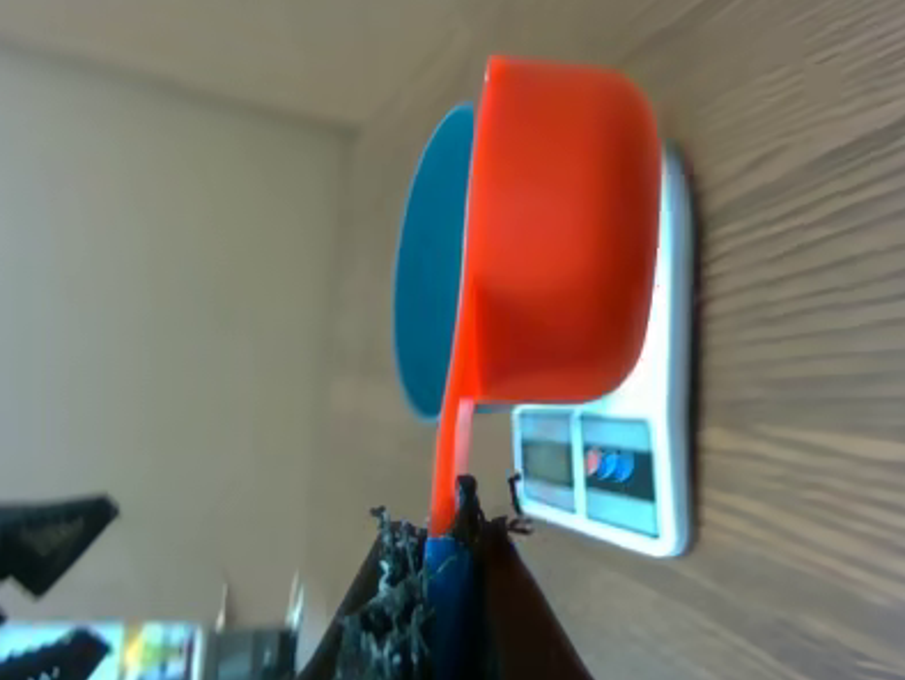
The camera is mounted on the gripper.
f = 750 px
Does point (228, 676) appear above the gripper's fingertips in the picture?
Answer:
no
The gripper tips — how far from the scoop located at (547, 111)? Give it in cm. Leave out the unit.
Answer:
6.8
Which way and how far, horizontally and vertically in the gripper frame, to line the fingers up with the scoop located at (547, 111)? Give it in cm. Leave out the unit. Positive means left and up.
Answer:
(-1.3, 4.8)
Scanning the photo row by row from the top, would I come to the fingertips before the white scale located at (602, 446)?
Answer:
no
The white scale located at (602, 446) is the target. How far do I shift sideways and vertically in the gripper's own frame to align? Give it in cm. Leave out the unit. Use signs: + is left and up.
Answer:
(-6.7, -15.9)
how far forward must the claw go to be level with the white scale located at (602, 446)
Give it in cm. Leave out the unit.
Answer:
24.1
